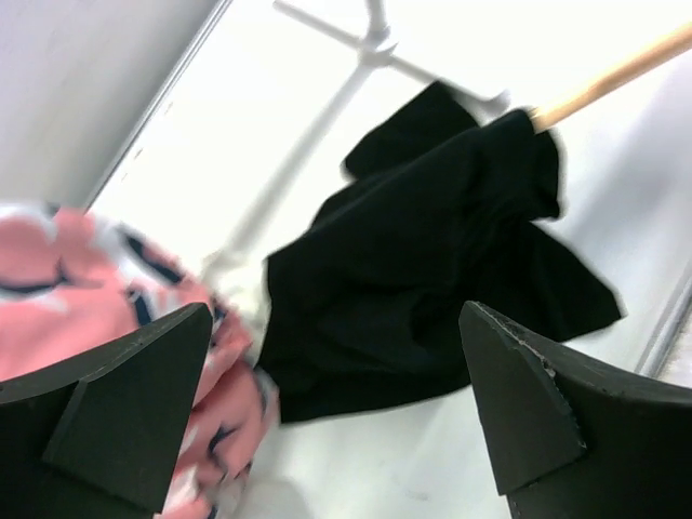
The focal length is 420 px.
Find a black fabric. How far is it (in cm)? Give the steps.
Pixel: (430, 233)
Endpoints: (272, 309), (557, 189)
Size in pixels = sqrt((557 - 272)**2 + (309 - 189)**2) = 309 px
Real size ~ 25.8 cm
Distance from the camera = focal length * real size / size in pixels = 420 * 25.8 / 309 = 35.1 cm
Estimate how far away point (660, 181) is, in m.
0.47
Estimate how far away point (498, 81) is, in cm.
50.3
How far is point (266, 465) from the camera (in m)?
0.48
